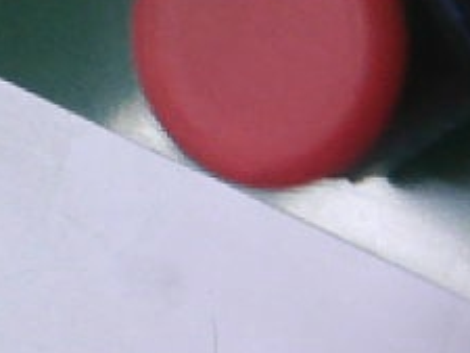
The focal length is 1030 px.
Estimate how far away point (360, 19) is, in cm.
12.4
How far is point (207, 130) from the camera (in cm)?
13.1
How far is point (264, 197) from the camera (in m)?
0.217
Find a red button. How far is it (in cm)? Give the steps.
Pixel: (270, 30)
Edge pixels: (134, 38), (406, 38)
Apparent size = 406 − 134 = 272 px
True size ≈ 3.6 cm
Distance from the camera = focal length × true size / apparent size = 1030 × 3.6 / 272 = 13.6 cm
